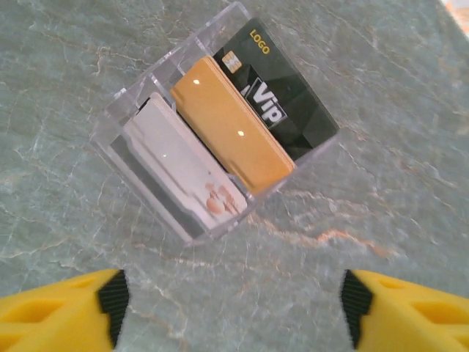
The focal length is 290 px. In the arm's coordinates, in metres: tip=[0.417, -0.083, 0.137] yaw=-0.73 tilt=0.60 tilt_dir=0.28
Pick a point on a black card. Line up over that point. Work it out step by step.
Black card: pixel (254, 64)
Spot straight below the gripper: (178, 233)
Offset right in the image ≈ 0.038 m
Offset up in the image ≈ 0.106 m
Image right, in the arm's axes = (cos(yaw), sin(yaw)) = (cos(-0.73), sin(-0.73)) = (0.745, -0.667)
Image up, in the arm's axes = (-sin(yaw), cos(yaw)) = (0.667, 0.745)
Move = offset right × image right + offset up × image up = 0.038 × (0.745, -0.667) + 0.106 × (0.667, 0.745) = (0.099, 0.054) m
Target = tip + move = (0.417, -0.083) + (0.099, 0.054) = (0.516, -0.029) m
Distance to move = √(0.099² + 0.054²) = 0.113 m
Lined up before the move (within 0.02 m)? 0.113 ≥ 0.02, so no
